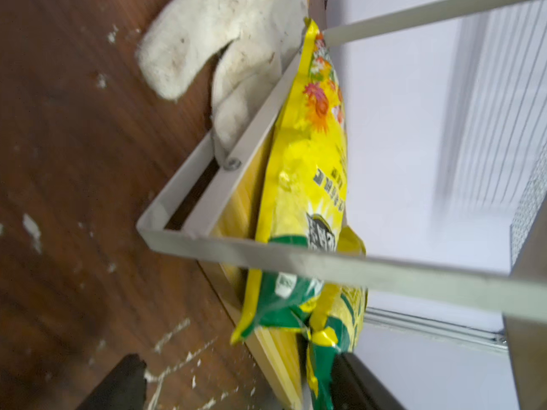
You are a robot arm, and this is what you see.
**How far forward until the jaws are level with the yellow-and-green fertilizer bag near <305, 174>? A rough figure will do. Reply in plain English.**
For the fingertips to be even with the yellow-and-green fertilizer bag near <305, 174>, the arm must advance 6 cm.

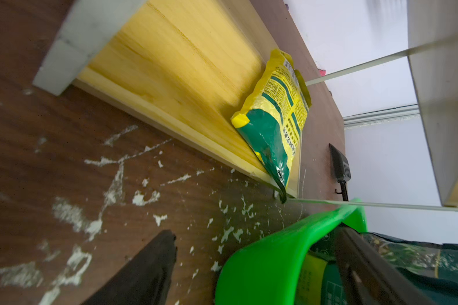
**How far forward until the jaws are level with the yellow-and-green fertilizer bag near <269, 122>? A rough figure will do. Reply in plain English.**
For the fingertips to be even with the yellow-and-green fertilizer bag near <269, 122>, the arm must advance 12 cm.

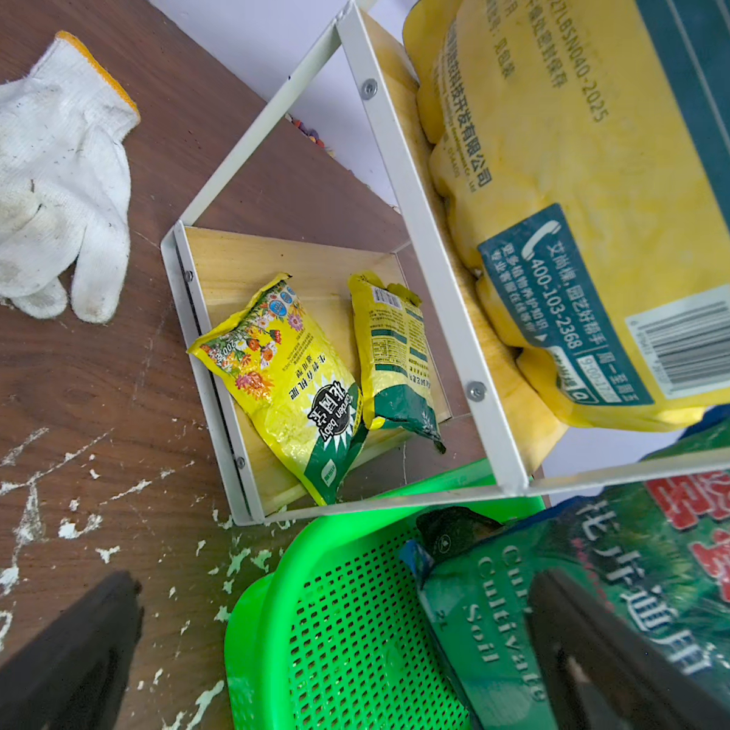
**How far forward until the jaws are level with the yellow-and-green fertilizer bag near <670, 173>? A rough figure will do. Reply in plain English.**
For the fingertips to be even with the yellow-and-green fertilizer bag near <670, 173>, the arm must advance 6 cm.

